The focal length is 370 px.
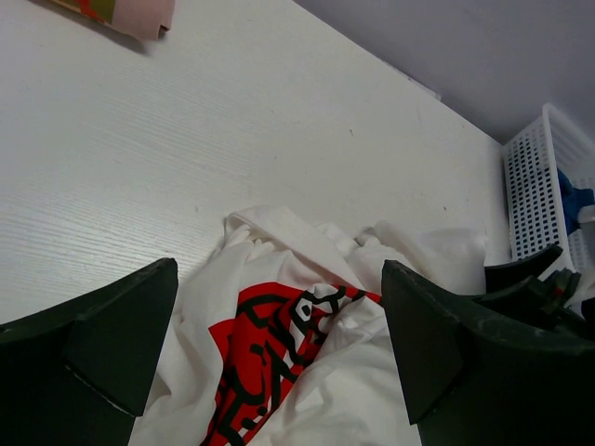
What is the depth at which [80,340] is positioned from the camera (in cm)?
8.3

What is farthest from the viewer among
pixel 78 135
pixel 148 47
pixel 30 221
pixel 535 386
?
pixel 148 47

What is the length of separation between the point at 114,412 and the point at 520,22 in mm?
687

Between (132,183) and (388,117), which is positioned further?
(388,117)

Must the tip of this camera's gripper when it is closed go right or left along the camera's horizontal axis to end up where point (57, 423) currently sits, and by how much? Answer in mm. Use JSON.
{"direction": "left", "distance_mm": 45}

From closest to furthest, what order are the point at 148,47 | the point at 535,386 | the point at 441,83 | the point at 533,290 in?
the point at 535,386 < the point at 533,290 < the point at 148,47 < the point at 441,83

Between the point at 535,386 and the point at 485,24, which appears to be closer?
the point at 535,386

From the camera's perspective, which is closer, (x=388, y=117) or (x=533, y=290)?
(x=533, y=290)

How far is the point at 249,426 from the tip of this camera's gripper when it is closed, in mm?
154

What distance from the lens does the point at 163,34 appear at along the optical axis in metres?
0.391

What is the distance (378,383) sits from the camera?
0.333 m

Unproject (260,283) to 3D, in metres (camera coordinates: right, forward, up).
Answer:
(-0.024, 0.301, -0.047)

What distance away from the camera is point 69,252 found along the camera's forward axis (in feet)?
0.954

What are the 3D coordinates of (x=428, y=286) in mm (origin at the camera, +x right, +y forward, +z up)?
(41, 110, -18)

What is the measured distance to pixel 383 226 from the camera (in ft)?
1.497

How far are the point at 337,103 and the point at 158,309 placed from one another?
0.445 m

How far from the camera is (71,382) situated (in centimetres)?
8.0

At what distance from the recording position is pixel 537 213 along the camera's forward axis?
0.609 metres

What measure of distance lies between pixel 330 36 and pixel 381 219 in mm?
288

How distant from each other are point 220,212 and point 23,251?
6.57 inches

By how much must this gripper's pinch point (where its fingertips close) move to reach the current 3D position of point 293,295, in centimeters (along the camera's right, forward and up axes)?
(0.8, 17.0, -4.3)

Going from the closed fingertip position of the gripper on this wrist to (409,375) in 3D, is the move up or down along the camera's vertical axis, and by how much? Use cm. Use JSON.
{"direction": "down", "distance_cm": 3.0}

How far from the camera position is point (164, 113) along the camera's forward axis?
367mm

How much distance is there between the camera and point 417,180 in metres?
0.562

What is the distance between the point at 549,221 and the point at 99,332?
67.7cm

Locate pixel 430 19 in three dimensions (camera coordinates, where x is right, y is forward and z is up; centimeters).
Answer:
(21.4, 55.1, 31.5)

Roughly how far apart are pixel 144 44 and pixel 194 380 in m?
0.333
